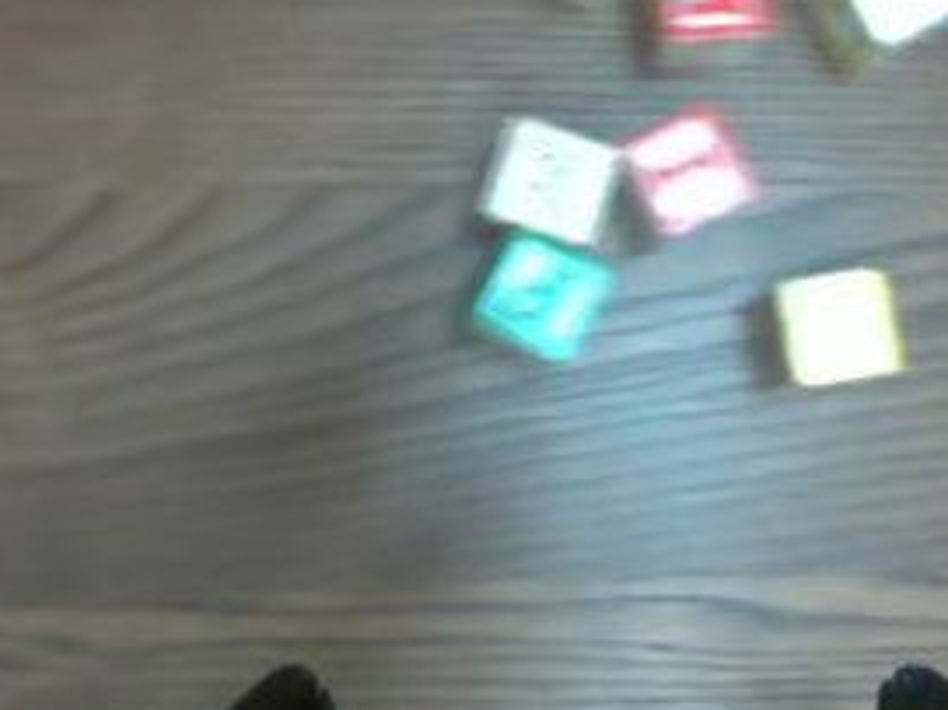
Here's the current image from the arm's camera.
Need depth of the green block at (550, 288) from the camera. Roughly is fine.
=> Approximately 32 cm
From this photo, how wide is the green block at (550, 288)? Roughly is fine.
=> Approximately 3 cm
